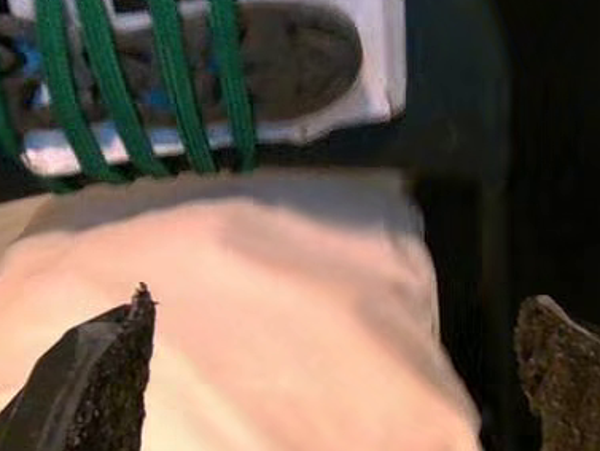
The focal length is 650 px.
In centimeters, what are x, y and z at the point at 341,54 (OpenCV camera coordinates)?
(2.1, -8.9, 34.2)

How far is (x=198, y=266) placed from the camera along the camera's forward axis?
0.38 m

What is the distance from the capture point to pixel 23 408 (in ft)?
0.25

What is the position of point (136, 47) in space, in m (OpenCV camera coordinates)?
(-0.090, -0.098, 0.355)

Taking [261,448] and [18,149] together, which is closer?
[261,448]

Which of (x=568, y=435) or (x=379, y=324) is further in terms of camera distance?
(x=379, y=324)

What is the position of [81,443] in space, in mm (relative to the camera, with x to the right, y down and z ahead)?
(-25, 25, 73)

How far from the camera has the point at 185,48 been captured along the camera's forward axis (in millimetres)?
354

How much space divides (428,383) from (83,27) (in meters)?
0.27

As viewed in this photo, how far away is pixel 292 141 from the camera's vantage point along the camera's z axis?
1.295 ft

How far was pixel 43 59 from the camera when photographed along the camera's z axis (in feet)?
1.17

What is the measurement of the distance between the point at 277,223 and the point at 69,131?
140 millimetres

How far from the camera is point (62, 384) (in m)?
0.08

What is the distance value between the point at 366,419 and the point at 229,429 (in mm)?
72

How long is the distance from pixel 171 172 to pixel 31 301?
0.12 metres

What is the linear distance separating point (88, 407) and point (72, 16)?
32.5 centimetres

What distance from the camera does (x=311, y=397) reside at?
0.32 metres

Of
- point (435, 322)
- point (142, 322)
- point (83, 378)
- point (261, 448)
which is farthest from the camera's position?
point (435, 322)

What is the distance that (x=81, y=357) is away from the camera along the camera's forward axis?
8.4 cm

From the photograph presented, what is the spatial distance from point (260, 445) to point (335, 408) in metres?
0.05

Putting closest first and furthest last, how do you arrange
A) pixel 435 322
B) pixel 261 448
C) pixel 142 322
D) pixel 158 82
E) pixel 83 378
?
pixel 83 378
pixel 142 322
pixel 261 448
pixel 158 82
pixel 435 322

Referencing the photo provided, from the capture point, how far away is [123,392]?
9.0 centimetres

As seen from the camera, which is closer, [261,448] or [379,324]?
[261,448]
